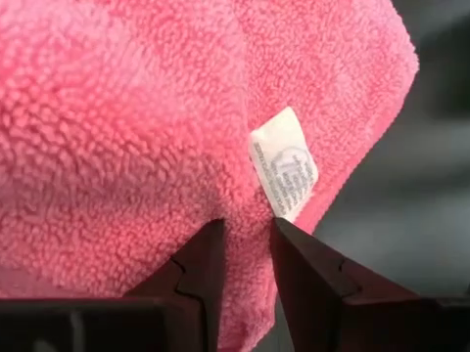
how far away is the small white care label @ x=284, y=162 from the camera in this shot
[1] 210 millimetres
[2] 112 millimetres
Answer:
2
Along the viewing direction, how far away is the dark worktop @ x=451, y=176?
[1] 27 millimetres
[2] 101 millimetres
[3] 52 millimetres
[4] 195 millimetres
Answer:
4
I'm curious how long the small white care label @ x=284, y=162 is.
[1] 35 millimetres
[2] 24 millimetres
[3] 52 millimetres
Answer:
1
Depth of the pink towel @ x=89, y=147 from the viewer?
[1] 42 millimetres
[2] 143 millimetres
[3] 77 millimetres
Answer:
3
